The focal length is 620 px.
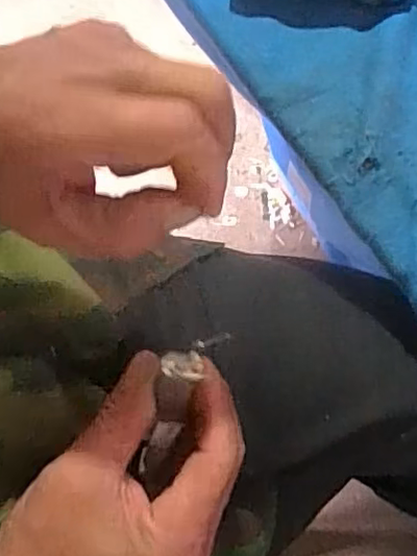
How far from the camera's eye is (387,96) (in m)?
0.330

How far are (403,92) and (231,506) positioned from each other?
0.271m

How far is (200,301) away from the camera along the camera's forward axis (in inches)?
15.00

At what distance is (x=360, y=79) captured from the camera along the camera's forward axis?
0.338 metres

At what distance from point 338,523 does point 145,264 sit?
25.54 inches

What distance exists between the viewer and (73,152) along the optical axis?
22.0 centimetres

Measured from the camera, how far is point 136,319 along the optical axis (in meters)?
0.376

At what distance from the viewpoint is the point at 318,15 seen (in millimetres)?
351

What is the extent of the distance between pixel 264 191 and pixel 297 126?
2.193 ft

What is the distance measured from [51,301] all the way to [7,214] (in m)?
0.130

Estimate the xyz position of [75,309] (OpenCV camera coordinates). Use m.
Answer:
(-0.072, 0.015, 0.369)

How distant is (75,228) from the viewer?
244mm

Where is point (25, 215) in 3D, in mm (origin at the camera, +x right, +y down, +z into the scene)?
(-66, -25, 243)

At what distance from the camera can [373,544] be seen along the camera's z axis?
34.65 inches

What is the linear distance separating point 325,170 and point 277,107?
48mm

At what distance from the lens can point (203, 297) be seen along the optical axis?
0.382m

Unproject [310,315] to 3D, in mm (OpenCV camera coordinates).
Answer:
(61, 21, 369)
